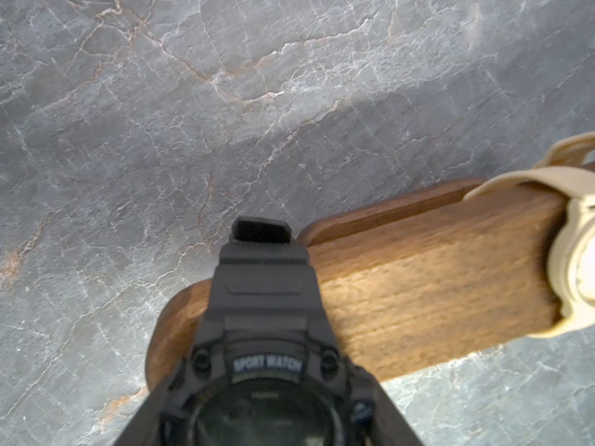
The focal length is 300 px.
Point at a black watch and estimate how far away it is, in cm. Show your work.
Position in the image: (273, 359)
Opposite edges: (190, 352), (364, 371)
Span in the image = sqrt((364 - 190)^2 + (371 - 352)^2) = 175 px
True span: about 4.4 cm
Depth = focal length * true span / span in the image = 300 * 4.4 / 175 = 7.5 cm
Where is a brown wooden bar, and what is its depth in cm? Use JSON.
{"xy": [430, 267], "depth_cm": 10.0}
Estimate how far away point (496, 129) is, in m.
0.185
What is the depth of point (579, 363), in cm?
19.4
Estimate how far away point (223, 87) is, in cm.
17.8
